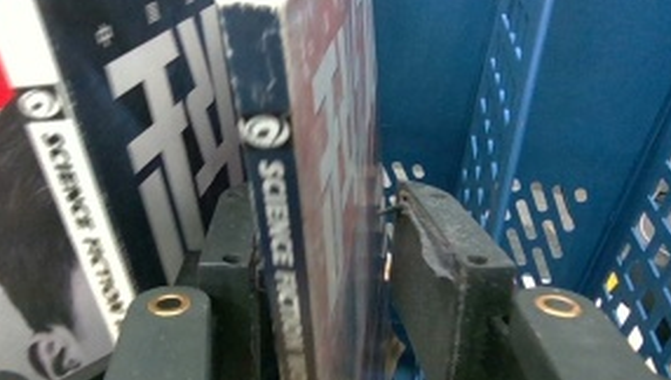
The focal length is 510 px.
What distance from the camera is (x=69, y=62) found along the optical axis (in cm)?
5.8

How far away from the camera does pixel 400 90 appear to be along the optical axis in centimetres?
25.2

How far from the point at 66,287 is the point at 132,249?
0.12 metres

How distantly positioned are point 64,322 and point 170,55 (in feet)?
0.41

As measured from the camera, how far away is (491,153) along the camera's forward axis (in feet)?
0.61

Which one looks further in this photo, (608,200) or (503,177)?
(608,200)

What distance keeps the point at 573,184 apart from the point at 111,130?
250 mm

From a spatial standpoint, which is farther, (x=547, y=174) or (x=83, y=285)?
(x=547, y=174)

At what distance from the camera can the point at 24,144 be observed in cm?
15.2

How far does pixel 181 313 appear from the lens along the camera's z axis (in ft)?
0.20

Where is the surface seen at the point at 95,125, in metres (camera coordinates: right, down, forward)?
(-0.031, -0.008, 0.064)

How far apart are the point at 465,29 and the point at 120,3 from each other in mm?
193

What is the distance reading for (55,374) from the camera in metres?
0.16

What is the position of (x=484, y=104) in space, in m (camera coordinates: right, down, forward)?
(0.063, -0.036, 0.223)

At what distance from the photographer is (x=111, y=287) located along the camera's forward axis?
0.06m

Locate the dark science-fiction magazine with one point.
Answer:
[315,85]

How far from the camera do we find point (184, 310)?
0.06m

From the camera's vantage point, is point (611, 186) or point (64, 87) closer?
point (64, 87)
